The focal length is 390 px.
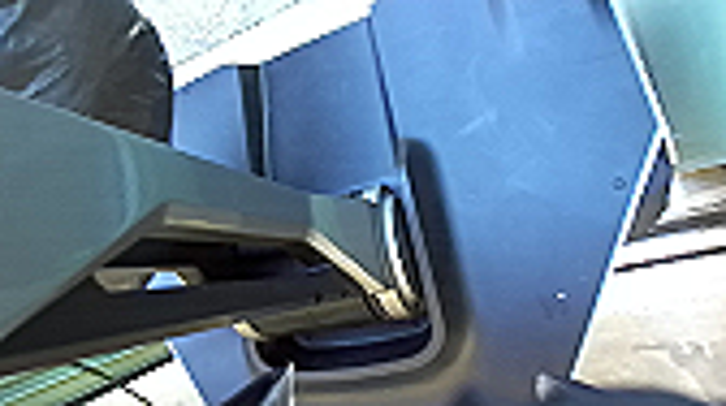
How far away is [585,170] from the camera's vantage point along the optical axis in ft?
1.162

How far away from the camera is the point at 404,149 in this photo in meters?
0.410

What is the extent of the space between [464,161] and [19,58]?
13.55 inches

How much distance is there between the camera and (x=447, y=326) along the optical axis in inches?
14.39

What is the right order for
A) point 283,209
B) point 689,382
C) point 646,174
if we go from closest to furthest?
point 283,209 < point 646,174 < point 689,382

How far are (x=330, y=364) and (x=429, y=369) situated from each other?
0.096m

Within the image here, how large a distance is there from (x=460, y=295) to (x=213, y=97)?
41.1 cm

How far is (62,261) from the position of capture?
0.364ft

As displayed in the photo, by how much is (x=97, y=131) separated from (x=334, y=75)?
15.31 inches

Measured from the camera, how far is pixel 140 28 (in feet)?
0.904

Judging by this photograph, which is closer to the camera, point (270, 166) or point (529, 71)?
point (529, 71)

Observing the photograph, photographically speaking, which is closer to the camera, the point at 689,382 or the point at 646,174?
the point at 646,174

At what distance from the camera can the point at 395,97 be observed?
0.431 m

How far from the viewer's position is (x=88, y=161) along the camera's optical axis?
0.123 meters

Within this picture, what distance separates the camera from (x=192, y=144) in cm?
53.5

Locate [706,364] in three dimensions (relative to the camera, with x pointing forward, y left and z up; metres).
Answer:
(0.564, -0.495, -0.233)

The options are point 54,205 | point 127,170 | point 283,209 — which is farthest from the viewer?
point 283,209

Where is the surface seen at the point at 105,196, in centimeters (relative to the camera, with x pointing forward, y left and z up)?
(12.6, 8.3, 0.2)

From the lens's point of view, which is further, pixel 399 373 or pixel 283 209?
pixel 399 373

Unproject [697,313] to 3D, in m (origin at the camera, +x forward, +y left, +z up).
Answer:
(0.566, -0.484, -0.159)

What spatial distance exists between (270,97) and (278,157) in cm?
8.6

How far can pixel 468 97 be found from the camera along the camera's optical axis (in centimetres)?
40.1

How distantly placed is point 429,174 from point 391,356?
180 mm
